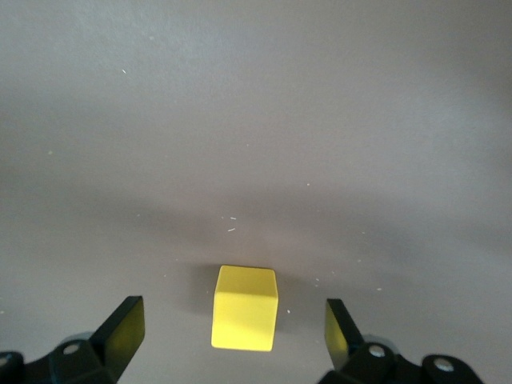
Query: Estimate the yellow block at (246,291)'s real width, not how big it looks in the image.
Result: I'd put it at 0.050 metres.
